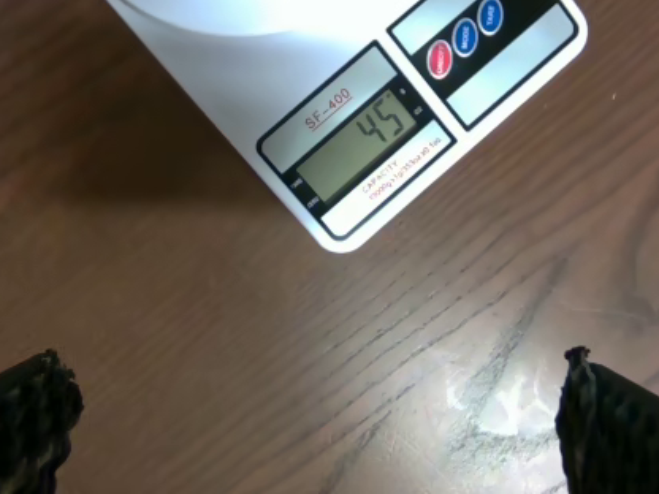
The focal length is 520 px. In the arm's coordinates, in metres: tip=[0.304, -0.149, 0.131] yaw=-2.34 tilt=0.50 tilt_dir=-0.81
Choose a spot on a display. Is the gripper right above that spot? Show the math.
Display: at (361, 138)
Where the gripper would land: (313, 296)
Error right in the picture ≈ 0.020 m
Error up in the picture ≈ 0.069 m
Picture right, in the arm's axes = (cos(yaw), sin(yaw)) = (cos(-2.34), sin(-2.34)) = (-0.696, -0.718)
Picture up, in the arm's axes = (-sin(yaw), cos(yaw)) = (0.718, -0.696)
Move = error right * picture right + error up * picture up = 0.020 * (-0.696, -0.718) + 0.069 * (0.718, -0.696) = (0.036, -0.062) m
Goal = tip + move = (0.304, -0.149) + (0.036, -0.062) = (0.340, -0.211) m
Distance to move = sqrt(0.036^2 + (-0.062)^2) = 0.072 m
Lined up (within 0.02 m)? 0.072 >= 0.02, so no
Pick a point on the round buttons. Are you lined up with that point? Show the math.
Round buttons: at (464, 35)
Where the gripper would land: (313, 296)
Error right in the picture ≈ 0.063 m
Error up in the picture ≈ 0.113 m
Picture right, in the arm's axes = (cos(yaw), sin(yaw)) = (cos(-2.34), sin(-2.34)) = (-0.696, -0.718)
Picture up, in the arm's axes = (-sin(yaw), cos(yaw)) = (0.718, -0.696)
Move = error right * picture right + error up * picture up = 0.063 * (-0.696, -0.718) + 0.113 * (0.718, -0.696) = (0.037, -0.124) m
Goal = tip + move = (0.304, -0.149) + (0.037, -0.124) = (0.341, -0.273) m
Distance to move = sqrt(0.037^2 + (-0.124)^2) = 0.129 m
Lined up (within 0.02 m)? 0.129 >= 0.02, so no
